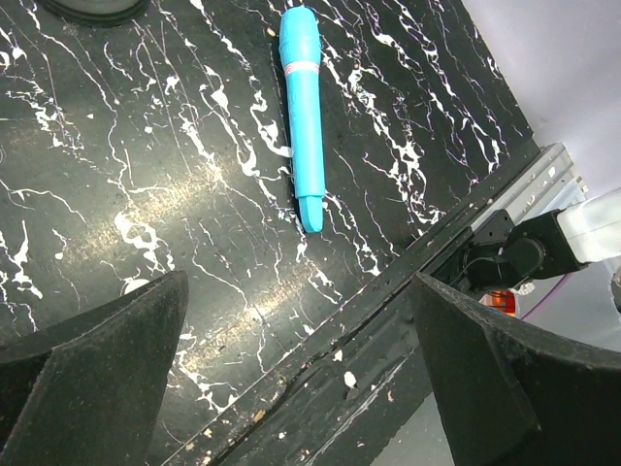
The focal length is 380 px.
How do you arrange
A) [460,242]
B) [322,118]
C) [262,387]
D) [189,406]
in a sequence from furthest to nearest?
[460,242] → [322,118] → [262,387] → [189,406]

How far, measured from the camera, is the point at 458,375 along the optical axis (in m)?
0.11

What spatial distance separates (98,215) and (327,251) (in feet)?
0.74

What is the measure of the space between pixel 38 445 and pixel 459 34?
2.128 feet

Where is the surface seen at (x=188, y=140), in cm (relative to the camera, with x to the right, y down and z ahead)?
(-11.2, -9.3, 36.9)

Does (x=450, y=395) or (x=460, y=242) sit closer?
(x=450, y=395)

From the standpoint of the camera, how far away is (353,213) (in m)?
0.44

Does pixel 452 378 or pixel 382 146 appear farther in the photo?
pixel 382 146

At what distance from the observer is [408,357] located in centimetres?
44.3

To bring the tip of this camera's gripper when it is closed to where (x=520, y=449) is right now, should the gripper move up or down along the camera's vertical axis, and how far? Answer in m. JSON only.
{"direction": "down", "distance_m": 0.026}

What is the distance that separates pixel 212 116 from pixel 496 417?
36.5cm

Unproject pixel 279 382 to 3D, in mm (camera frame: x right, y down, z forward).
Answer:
(-24, 148, 382)

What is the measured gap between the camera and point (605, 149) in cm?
56.8

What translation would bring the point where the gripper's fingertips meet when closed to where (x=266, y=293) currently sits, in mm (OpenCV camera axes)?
(-35, 39, 233)

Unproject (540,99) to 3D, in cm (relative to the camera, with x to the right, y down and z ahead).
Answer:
(36.9, -21.2, 58.3)

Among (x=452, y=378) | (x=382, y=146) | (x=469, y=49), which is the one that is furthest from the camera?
(x=469, y=49)

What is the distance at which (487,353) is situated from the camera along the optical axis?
0.09 metres

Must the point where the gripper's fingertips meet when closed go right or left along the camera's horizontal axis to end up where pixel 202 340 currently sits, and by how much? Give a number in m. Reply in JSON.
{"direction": "left", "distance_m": 0.092}

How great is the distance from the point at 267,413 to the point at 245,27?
40.4cm

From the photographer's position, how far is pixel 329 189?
1.403 ft

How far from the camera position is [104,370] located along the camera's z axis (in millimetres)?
88

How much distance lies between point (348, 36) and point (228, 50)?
0.16 metres

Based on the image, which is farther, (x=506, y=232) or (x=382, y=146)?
(x=506, y=232)

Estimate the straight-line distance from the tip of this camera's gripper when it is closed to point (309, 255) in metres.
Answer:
0.26

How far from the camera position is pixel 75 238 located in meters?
0.32

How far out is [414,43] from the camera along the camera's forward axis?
0.51m

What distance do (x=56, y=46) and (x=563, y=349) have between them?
1.375 ft
